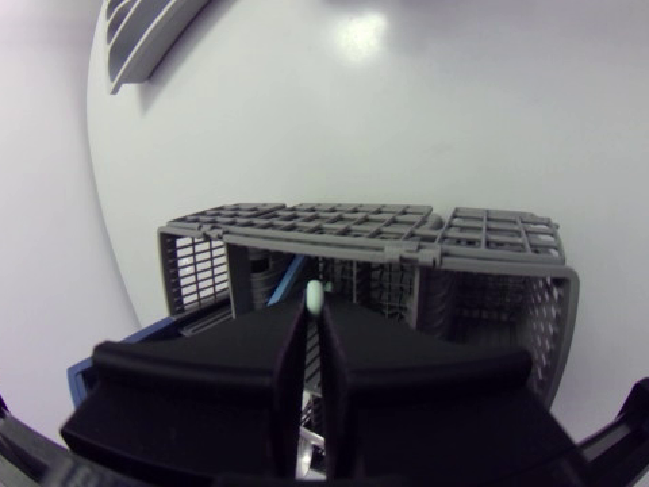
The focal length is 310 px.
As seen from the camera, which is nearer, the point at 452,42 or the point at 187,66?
the point at 452,42

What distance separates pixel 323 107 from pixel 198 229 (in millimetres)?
143

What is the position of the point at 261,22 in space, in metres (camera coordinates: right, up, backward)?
(-0.059, 0.212, -0.235)

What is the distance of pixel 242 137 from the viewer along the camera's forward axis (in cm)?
27.6

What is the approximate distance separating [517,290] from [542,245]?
106 millimetres

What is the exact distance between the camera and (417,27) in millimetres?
175

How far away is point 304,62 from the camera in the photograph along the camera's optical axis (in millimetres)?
225

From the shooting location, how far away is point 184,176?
33.5 cm

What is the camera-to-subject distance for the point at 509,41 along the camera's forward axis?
0.479 feet

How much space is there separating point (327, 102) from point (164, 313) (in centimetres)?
40.7

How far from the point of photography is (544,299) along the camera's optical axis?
0.109 meters

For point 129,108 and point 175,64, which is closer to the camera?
point 175,64

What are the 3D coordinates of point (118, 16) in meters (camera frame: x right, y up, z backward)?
(-0.321, 0.347, -0.296)

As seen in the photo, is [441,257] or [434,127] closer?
[441,257]

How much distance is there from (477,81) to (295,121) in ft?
0.494

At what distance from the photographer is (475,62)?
0.537 ft

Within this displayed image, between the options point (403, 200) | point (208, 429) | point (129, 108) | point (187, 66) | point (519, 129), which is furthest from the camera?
point (129, 108)

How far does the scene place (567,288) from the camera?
76 mm

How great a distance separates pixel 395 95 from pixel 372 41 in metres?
0.049

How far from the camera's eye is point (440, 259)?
94 millimetres

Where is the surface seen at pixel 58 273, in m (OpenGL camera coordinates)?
(-0.495, -0.069, -0.413)

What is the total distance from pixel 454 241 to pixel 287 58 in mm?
219

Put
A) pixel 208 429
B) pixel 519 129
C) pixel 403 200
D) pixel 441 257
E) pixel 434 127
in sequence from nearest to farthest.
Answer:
1. pixel 208 429
2. pixel 441 257
3. pixel 519 129
4. pixel 434 127
5. pixel 403 200
